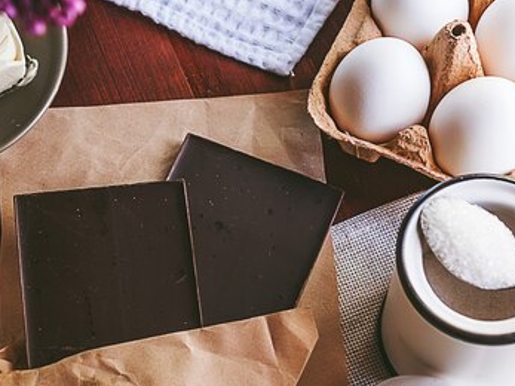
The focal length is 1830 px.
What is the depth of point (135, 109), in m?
0.879
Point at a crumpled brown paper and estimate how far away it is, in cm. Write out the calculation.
Pixel: (150, 159)
Edge pixels: (43, 118), (337, 308)
Size in pixels = sqrt((337 - 43)^2 + (308 - 118)^2) = 350 px
True size ≈ 16.6 cm
Distance = focal length * true size / size in pixels = 1830 * 16.6 / 350 = 86.8 cm
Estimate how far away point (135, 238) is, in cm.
84.0
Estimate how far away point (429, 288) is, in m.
0.754
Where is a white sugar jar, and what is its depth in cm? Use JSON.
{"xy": [475, 315], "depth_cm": 75.9}
